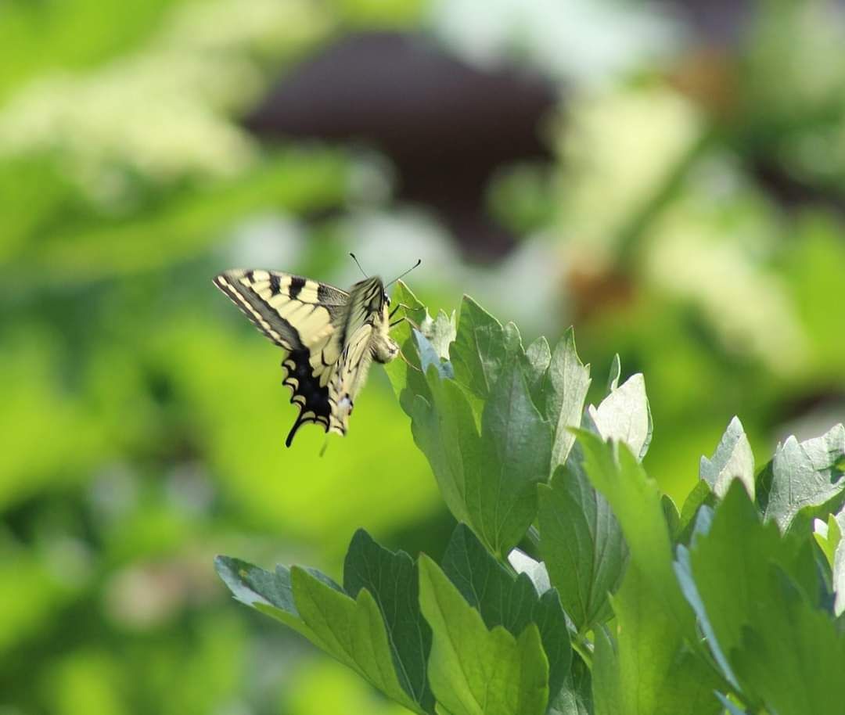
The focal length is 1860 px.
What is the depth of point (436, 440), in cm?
37.8
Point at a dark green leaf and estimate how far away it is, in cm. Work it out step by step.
Location: (508, 463)
Edges: (498, 553), (518, 367)
Apparent span = √((518 − 498)² + (553 − 367)²) = 187 px
Real span ≈ 3.8 cm
Distance from the camera = focal length × real span ÷ apparent span = 1860 × 3.8 ÷ 187 = 37.8 cm
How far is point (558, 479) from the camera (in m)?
0.369
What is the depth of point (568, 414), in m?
0.378
